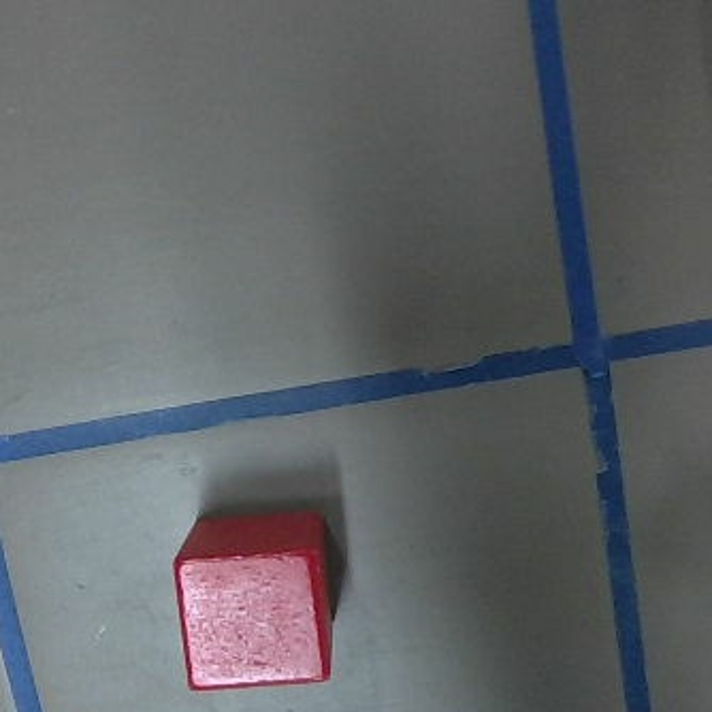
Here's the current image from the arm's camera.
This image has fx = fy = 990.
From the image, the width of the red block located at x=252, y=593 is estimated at 5.0 centimetres.
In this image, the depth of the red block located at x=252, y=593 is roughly 33.0 centimetres.
